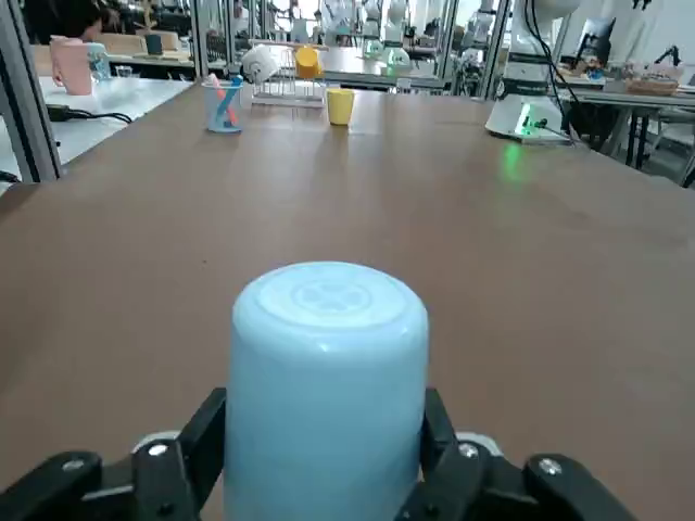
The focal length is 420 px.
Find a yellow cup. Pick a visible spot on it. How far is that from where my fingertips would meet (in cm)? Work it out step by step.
Where the fingertips would meet: at (327, 403), depth ≈ 15.6 cm
Yellow cup: at (307, 65), depth ≈ 129.6 cm
Ahead = object depth − fingertip depth = 129.6 − 15.6 = 114.0 cm
Right of the fingertips ≈ -12.0 cm
Down from the fingertips ≈ -67.2 cm
Distance = √(ahead² + right² + down²) = √(114.0² + (-12.0)² + (-67.2)²) = 132.9 cm
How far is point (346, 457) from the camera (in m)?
0.107
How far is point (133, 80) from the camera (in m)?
1.633
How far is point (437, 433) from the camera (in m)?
0.113
